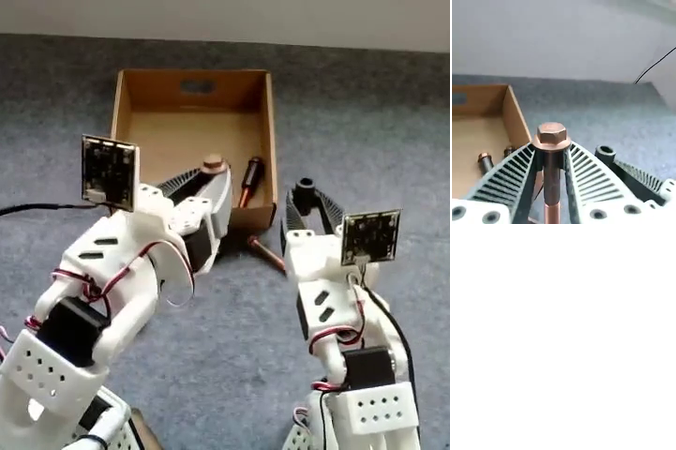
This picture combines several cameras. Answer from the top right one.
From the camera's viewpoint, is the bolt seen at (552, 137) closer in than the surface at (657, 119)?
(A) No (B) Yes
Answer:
(B) Yes
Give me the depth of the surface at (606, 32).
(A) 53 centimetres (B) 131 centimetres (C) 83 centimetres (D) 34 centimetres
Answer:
(A) 53 centimetres
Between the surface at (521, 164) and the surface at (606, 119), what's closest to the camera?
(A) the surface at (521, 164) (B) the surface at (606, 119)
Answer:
(A) the surface at (521, 164)
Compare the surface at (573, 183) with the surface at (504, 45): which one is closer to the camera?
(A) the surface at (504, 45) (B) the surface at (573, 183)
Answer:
(B) the surface at (573, 183)
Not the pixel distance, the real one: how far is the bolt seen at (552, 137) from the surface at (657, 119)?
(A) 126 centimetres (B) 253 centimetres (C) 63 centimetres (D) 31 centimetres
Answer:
(C) 63 centimetres
